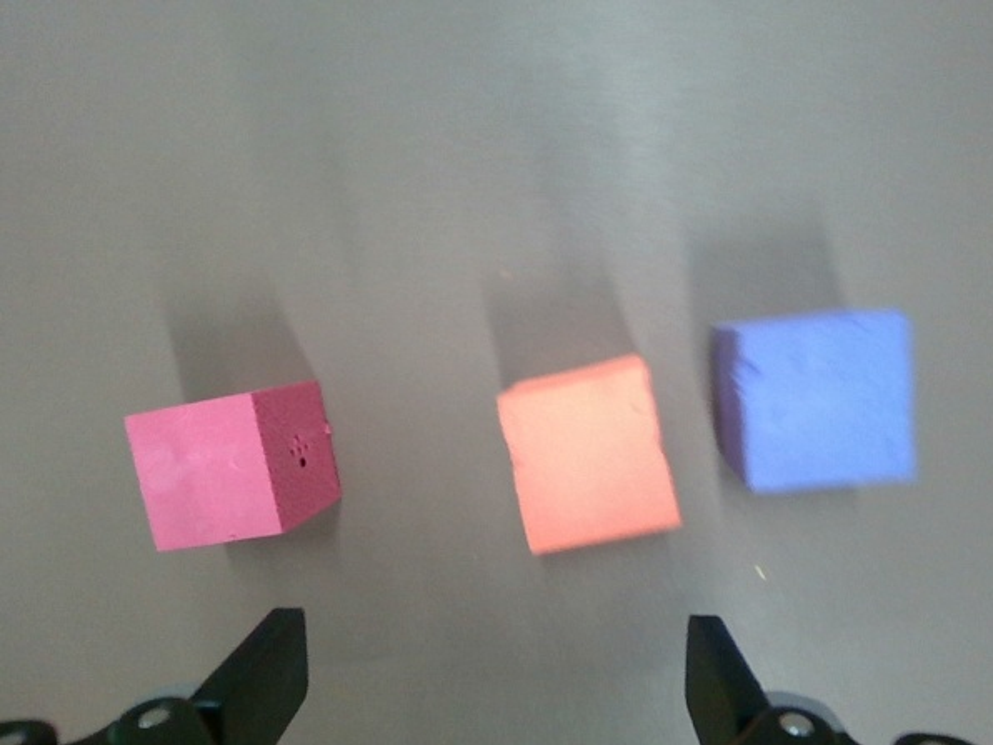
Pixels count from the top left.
**Question:** I need the approach-axis distance from the fingertips to the block near 235,467. Give it in millimetres. Number only.
**Answer:** 103

**Question:** Up or down from the gripper's aim in the wrist cam: how far to the purple-blue cube in millimetres? Number only. Use signs: + is up.
**Answer:** +63

**Question:** How much more forward travel do the fingers need to be level with the purple-blue cube in millimetres? Number only.
**Answer:** 77

**Question:** Gripper needs to face the block near 235,467. What's the shift across and up/down in millimetres? Number only. Positive means left and up.
**Answer:** +114, +29

